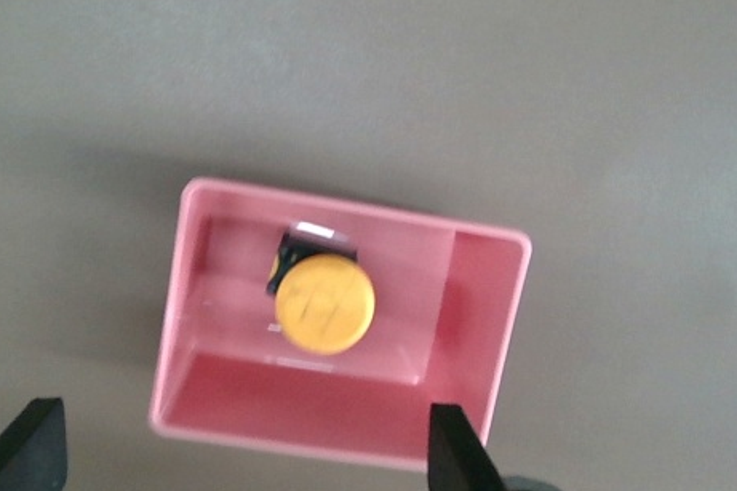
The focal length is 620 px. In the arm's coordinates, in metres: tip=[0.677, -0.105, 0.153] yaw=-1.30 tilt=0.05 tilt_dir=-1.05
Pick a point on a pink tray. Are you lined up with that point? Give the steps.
Pink tray: at (306, 395)
Spot straight below the gripper: (253, 279)
Gap right in the picture ≈ 0.025 m
Gap up in the picture ≈ -0.055 m
Picture right, in the arm's axes = (cos(yaw), sin(yaw)) = (cos(-1.30), sin(-1.30)) = (0.267, -0.964)
Picture up, in the arm's axes = (-sin(yaw), cos(yaw)) = (0.964, 0.267)
Move = gap right · picture right + gap up · picture up = 0.025 · (0.267, -0.964) + (-0.055) · (0.964, 0.267) = (-0.046, -0.039) m
Target = tip + move = (0.677, -0.105) + (-0.046, -0.039) = (0.631, -0.144) m
Distance to move = √((-0.046)² + (-0.039)²) = 0.060 m
Lined up (within 0.02 m)? 0.060 ≥ 0.02, so no
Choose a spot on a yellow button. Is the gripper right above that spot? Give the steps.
Yellow button: at (322, 304)
Spot straight below the gripper: (253, 279)
Gap right in the picture ≈ 0.026 m
Gap up in the picture ≈ 0.008 m (measured in the arm's xy plane; from this camera angle, the point appears below the landing spot)
Picture right, in the arm's axes = (cos(yaw), sin(yaw)) = (cos(-1.30), sin(-1.30)) = (0.267, -0.964)
Picture up, in the arm's axes = (-sin(yaw), cos(yaw)) = (0.964, 0.267)
Move = gap right · picture right + gap up · picture up = 0.026 · (0.267, -0.964) + 0.008 · (0.964, 0.267) = (0.015, -0.023) m
Target = tip + move = (0.677, -0.105) + (0.015, -0.023) = (0.692, -0.128) m
Distance to move = √(0.015² + (-0.023)²) = 0.027 m
Lined up (within 0.02 m)? 0.027 ≥ 0.02, so no
